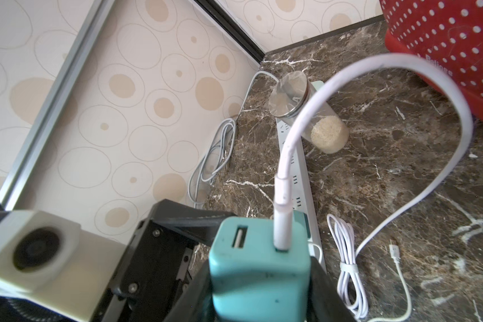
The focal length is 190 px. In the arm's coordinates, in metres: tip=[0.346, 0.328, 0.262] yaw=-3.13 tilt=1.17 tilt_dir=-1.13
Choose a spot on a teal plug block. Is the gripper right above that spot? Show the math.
Teal plug block: at (260, 276)
Spot straight below the gripper: (395, 276)
Error right in the picture: about 0.017 m (measured parallel to the ground, though from here the point appears left of the landing spot)
Error up in the picture: about -0.003 m
Picture right, in the arm's axes = (cos(yaw), sin(yaw)) = (cos(-3.13), sin(-3.13)) = (-1.000, -0.012)
Picture up, in the arm's axes = (-sin(yaw), cos(yaw)) = (0.012, -1.000)
Move = error right * picture right + error up * picture up = 0.017 * (-1.000, -0.012) + (-0.003) * (0.012, -1.000) = (-0.017, 0.003) m
New position = tip + move = (0.346, 0.328) + (-0.017, 0.003) = (0.329, 0.331) m
Length of the move = sqrt((-0.017)^2 + 0.003^2) = 0.017 m
Lined up (within 0.02 m)? 0.017 < 0.02, so yes
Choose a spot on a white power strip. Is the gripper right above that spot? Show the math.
White power strip: at (303, 202)
Spot straight below the gripper: (395, 276)
Error right in the picture: about -0.104 m
Error up in the picture: about 0.109 m
Picture right, in the arm's axes = (cos(yaw), sin(yaw)) = (cos(-3.13), sin(-3.13)) = (-1.000, -0.012)
Picture up, in the arm's axes = (-sin(yaw), cos(yaw)) = (0.012, -1.000)
Move = error right * picture right + error up * picture up = -0.104 * (-1.000, -0.012) + 0.109 * (0.012, -1.000) = (0.105, -0.108) m
New position = tip + move = (0.346, 0.328) + (0.105, -0.108) = (0.451, 0.220) m
Length of the move = sqrt(0.105^2 + (-0.108)^2) = 0.151 m
Lined up (within 0.02 m)? 0.151 >= 0.02, so no
